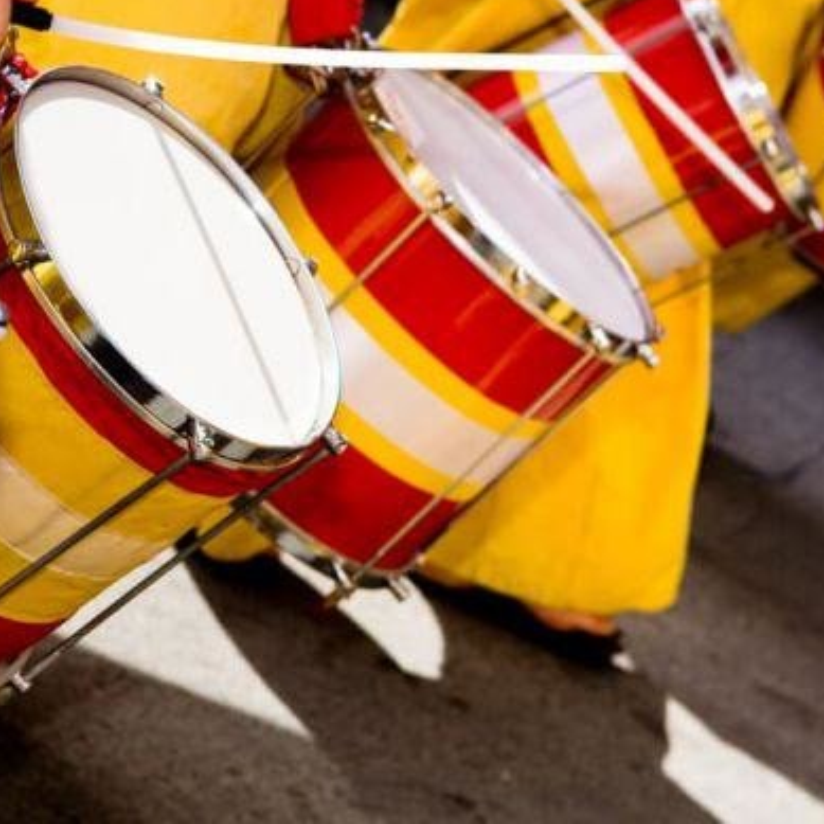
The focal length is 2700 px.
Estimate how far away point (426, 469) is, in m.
1.862
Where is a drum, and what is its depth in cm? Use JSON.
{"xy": [90, 390], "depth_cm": 145.4}
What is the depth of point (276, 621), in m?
2.253
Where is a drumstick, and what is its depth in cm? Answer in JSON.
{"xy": [259, 51], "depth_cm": 157.6}
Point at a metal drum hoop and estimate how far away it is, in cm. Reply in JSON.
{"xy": [77, 312], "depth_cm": 144.1}
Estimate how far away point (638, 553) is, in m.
2.349
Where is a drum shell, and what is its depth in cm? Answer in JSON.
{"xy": [22, 500], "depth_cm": 150.9}
